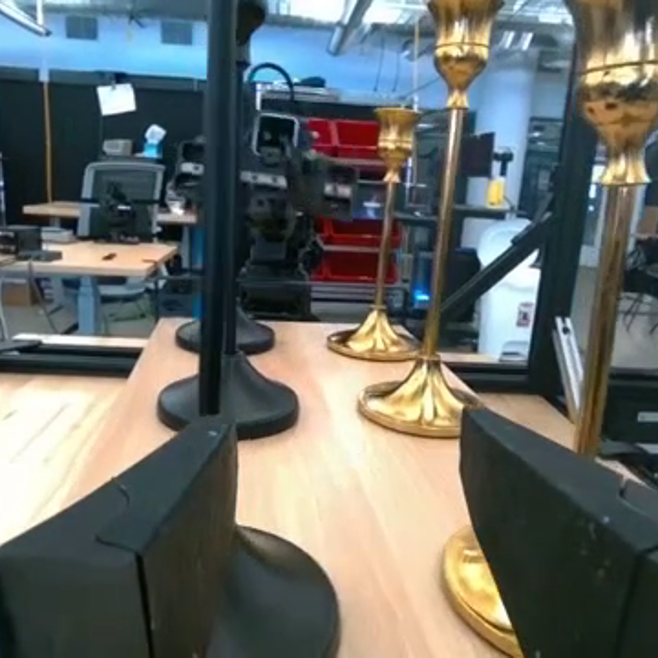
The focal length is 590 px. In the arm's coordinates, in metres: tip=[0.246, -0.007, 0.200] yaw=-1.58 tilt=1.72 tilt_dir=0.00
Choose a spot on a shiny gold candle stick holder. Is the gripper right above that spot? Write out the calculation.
Shiny gold candle stick holder: at (633, 33)
Spot straight below the gripper: below the image
Error right in the image: about 0.058 m
Error up in the image: about 0.037 m
Image right, in the arm's axes = (cos(yaw), sin(yaw)) = (cos(-1.58), sin(-1.58)) = (-0.009, -1.000)
Image up, in the arm's axes = (-sin(yaw), cos(yaw)) = (1.000, -0.009)
Move = error right * image right + error up * image up = 0.058 * (-0.009, -1.000) + 0.037 * (1.000, -0.009) = (0.036, -0.058) m
Goal = tip + move = (0.246, -0.007) + (0.036, -0.058) = (0.282, -0.065) m
Length of the move = sqrt(0.036^2 + (-0.058)^2) = 0.068 m
Lined up (within 0.02 m)? 0.068 >= 0.02, so no
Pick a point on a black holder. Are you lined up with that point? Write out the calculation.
Black holder: at (260, 401)
Spot straight below the gripper: below the image
Error right in the image: about -0.025 m
Error up in the image: about 0.161 m
Image right, in the arm's axes = (cos(yaw), sin(yaw)) = (cos(-1.58), sin(-1.58)) = (-0.009, -1.000)
Image up, in the arm's axes = (-sin(yaw), cos(yaw)) = (1.000, -0.009)
Move = error right * image right + error up * image up = -0.025 * (-0.009, -1.000) + 0.161 * (1.000, -0.009) = (0.161, 0.024) m
Goal = tip + move = (0.246, -0.007) + (0.161, 0.024) = (0.407, 0.017) m
Length of the move = sqrt(0.161^2 + 0.024^2) = 0.163 m
Lined up (within 0.02 m)? 0.163 >= 0.02, so no
